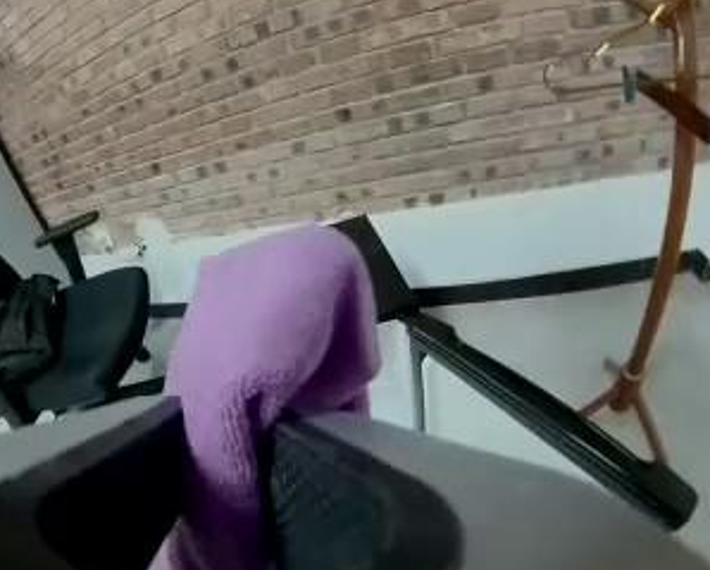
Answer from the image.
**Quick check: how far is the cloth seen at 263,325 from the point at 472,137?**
About 1022 mm

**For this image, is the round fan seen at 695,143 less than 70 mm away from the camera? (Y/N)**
Not in the image

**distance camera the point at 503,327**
About 1173 mm

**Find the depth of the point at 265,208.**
About 1146 mm

